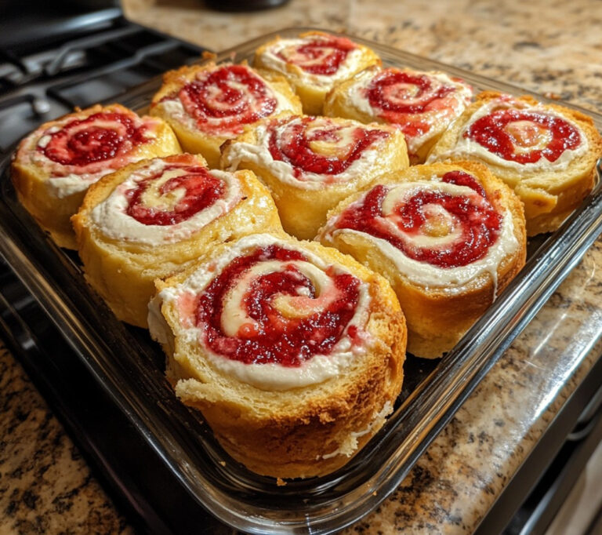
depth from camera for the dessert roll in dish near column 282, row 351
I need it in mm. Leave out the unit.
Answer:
280
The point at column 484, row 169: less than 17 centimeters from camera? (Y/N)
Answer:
N.
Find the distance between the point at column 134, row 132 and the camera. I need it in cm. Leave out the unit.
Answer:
38.6
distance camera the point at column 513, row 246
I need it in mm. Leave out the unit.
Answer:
319
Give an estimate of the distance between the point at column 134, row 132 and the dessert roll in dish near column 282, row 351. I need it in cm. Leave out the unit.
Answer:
15.2
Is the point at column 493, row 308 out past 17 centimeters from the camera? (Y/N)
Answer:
Y.
